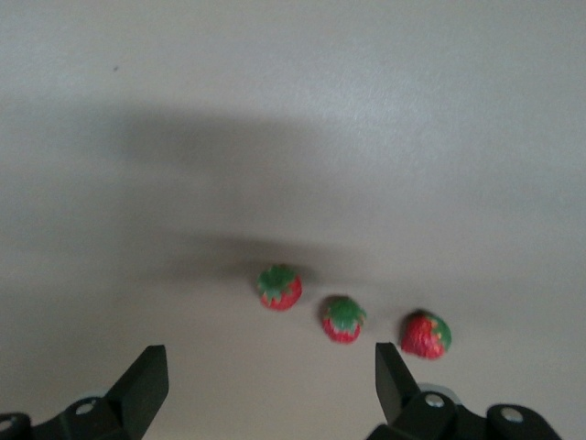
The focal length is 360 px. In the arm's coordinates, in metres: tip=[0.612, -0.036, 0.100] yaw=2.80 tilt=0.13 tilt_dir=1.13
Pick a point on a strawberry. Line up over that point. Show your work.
Strawberry: at (279, 283)
Where the gripper would land: (280, 276)
Offset right in the image ≈ -0.001 m
Offset up in the image ≈ -0.004 m
Image right, in the arm's axes = (cos(yaw), sin(yaw)) = (cos(2.80), sin(2.80)) = (-0.942, 0.335)
Image up, in the arm's axes = (-sin(yaw), cos(yaw)) = (-0.335, -0.942)
Move = offset right × image right + offset up × image up = -0.001 × (-0.942, 0.335) + (-0.004) × (-0.335, -0.942) = (0.002, 0.003) m
New position = tip + move = (0.612, -0.036) + (0.002, 0.003) = (0.614, -0.033) m
Length of the move = √(0.002² + 0.003²) = 0.004 m
Lined up before the move (within 0.02 m)? 0.004 < 0.02, so yes
